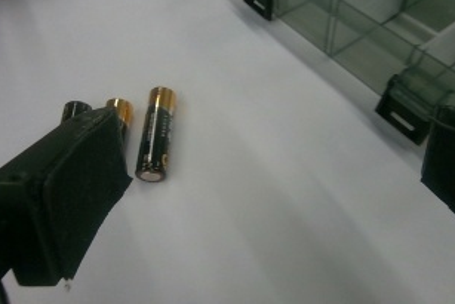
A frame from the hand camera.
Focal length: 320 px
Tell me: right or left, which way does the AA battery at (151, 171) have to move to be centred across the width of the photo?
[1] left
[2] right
2
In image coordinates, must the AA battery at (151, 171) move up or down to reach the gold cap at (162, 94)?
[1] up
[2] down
1
